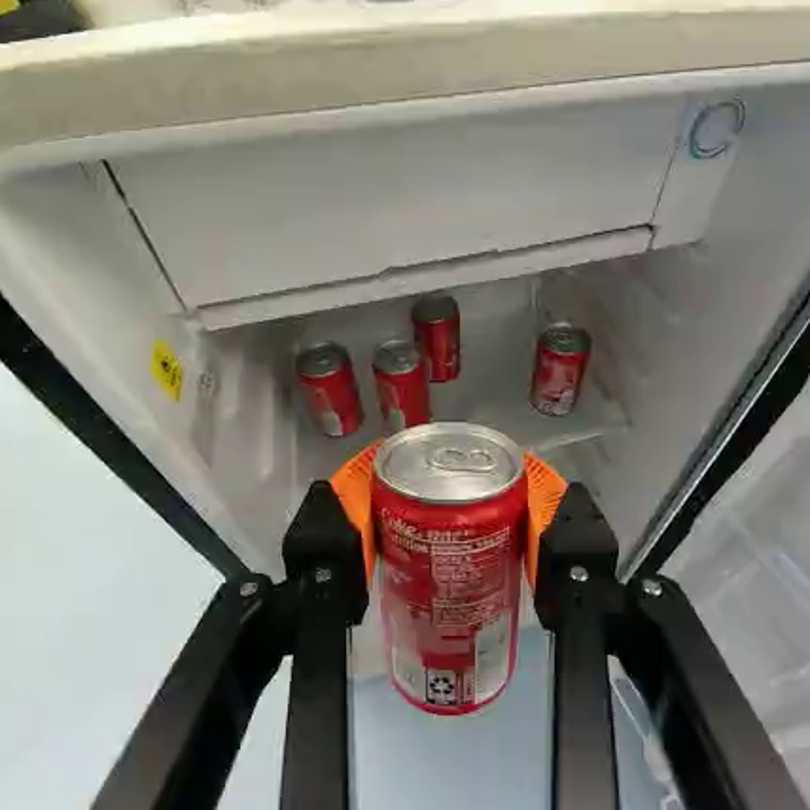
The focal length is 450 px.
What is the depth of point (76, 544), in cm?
81.5
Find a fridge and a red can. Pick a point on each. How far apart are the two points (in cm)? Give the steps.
Fridge: at (771, 190), depth ≈ 29.9 cm
Red can: at (447, 493), depth ≈ 14.6 cm
Difference in the image plane ≈ 27.1 cm
Depth difference = 29.9 − 14.6 = 15.3 cm
Distance = √(difference in the image plane² + depth difference²) = √(27.1² + 15.3²) = 31.1 cm
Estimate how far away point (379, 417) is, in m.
0.55
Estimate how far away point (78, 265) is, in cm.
19.2
